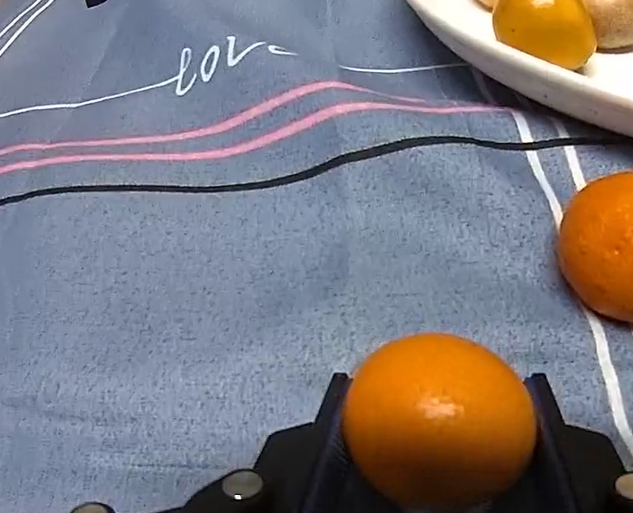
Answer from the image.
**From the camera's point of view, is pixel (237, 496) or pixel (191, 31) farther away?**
Pixel (191, 31).

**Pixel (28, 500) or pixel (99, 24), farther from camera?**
Pixel (99, 24).

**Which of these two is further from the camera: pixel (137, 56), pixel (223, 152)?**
Pixel (137, 56).

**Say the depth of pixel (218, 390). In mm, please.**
135 millimetres.

